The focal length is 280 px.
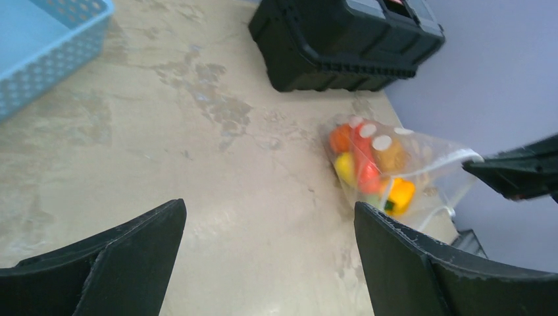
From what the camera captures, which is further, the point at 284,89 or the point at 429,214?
the point at 284,89

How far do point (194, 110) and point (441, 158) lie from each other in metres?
0.385

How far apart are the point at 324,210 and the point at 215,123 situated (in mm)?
245

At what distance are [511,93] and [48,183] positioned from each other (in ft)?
2.945

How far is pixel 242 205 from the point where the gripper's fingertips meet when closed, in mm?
291

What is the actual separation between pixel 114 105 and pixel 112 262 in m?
0.362

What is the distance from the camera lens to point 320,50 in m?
0.473

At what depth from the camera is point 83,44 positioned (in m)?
0.336

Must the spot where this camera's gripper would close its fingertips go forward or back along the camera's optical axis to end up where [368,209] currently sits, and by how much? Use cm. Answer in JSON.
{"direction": "back", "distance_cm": 2.1}

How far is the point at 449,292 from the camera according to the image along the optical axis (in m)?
0.064

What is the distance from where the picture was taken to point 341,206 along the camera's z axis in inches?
21.59

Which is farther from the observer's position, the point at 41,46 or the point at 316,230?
the point at 316,230

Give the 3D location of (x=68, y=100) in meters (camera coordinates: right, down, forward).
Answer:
(-0.268, -0.074, 0.351)

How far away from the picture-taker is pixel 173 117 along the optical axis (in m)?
0.424

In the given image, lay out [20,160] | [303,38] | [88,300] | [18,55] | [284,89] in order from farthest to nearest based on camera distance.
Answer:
1. [284,89]
2. [303,38]
3. [18,55]
4. [20,160]
5. [88,300]

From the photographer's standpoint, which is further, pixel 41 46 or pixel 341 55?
pixel 341 55

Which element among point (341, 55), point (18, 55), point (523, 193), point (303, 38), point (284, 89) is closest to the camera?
point (18, 55)

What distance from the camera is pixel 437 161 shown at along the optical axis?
0.423 meters

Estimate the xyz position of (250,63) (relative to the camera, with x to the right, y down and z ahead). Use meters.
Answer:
(-0.064, -0.190, 0.563)

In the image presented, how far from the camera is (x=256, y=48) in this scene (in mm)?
591

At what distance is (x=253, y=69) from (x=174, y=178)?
282mm

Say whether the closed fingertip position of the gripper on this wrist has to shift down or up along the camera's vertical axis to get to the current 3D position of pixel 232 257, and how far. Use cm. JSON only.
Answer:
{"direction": "down", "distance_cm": 11.0}

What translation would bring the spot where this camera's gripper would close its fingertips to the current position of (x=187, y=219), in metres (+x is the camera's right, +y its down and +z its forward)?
(-0.119, 0.056, 0.229)

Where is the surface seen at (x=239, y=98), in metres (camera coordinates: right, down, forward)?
(-0.077, -0.109, 0.512)

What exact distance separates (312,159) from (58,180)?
0.391 metres

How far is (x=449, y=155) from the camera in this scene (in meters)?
0.412

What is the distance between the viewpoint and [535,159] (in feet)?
1.209
